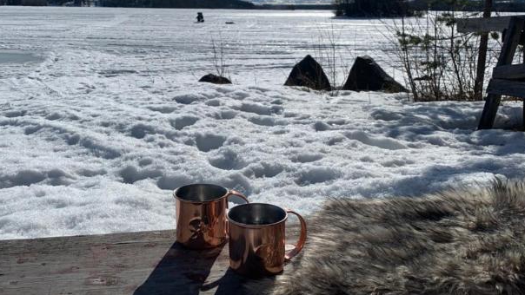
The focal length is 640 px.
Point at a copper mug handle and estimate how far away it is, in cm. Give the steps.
Location: (300, 240)
Edge pixels: (289, 261), (301, 215)
Apparent size = √((301 - 289)² + (261 - 215)²) = 48 px
True size ≈ 6.5 cm
Distance from the camera = focal length × true size / apparent size = 640 × 6.5 / 48 = 86.7 cm
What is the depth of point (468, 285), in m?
0.76
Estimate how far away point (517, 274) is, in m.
0.77
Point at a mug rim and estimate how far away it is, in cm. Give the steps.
Location: (256, 225)
Edge pixels: (225, 216), (288, 215)
Apparent size = √((288 - 225)² + (216 - 215)²) = 63 px
True size ≈ 8.4 cm
Distance from the camera = focal length × true size / apparent size = 640 × 8.4 / 63 = 85.3 cm
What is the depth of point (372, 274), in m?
0.79
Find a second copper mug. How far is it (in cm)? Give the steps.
Location: (261, 239)
Edge pixels: (251, 275), (270, 205)
Apparent size = √((270 - 251)² + (275 - 205)²) = 73 px
True size ≈ 9.6 cm
Distance from the camera = focal length × true size / apparent size = 640 × 9.6 / 73 = 84.2 cm
